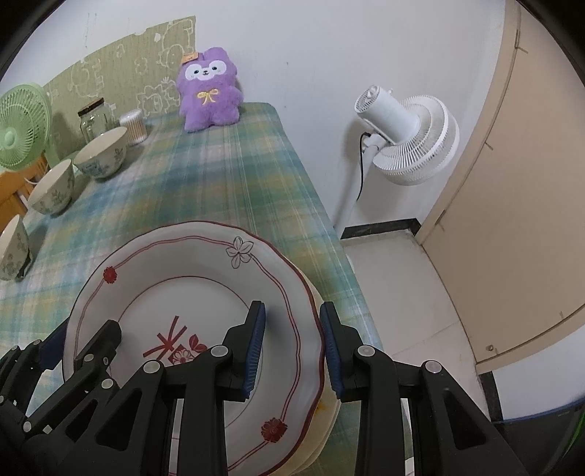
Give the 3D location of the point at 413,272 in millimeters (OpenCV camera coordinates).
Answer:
(656, 112, 1076)

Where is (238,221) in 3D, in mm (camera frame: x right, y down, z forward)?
(-59, -33, 249)

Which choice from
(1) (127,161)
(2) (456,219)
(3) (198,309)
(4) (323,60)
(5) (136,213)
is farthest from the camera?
(2) (456,219)

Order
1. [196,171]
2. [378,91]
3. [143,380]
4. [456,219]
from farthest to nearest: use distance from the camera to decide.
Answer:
[456,219] > [378,91] > [196,171] > [143,380]

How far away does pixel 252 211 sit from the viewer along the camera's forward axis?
25.9cm

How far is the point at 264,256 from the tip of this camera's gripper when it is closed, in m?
0.038

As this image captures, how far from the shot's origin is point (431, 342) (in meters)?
0.860

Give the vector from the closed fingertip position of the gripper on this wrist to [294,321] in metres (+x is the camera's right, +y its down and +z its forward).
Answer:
(0.001, -0.001, -0.018)

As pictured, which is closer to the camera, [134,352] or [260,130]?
[134,352]

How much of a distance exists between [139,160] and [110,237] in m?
0.196

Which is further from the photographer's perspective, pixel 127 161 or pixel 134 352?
pixel 127 161

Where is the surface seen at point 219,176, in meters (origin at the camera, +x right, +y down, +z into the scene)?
(-0.101, -0.106, 0.298)

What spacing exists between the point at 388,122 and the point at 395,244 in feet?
2.833

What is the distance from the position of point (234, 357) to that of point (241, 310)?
62mm

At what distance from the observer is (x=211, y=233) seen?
0.484 ft

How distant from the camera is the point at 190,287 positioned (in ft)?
0.485

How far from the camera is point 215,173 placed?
0.992 ft

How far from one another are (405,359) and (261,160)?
3.181 feet

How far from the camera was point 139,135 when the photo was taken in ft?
1.213

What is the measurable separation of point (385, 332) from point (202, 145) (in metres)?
0.974

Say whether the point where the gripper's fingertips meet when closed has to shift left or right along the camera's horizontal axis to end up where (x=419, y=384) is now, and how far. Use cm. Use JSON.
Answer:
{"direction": "right", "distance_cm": 4.6}

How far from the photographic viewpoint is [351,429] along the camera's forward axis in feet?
0.436

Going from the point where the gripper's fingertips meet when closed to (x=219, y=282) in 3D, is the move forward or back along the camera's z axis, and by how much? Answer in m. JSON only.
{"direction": "forward", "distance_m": 0.019}

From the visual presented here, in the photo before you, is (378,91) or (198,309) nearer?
(198,309)

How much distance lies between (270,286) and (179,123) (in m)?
0.506

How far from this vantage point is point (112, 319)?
12.3 cm

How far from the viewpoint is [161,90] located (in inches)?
15.57
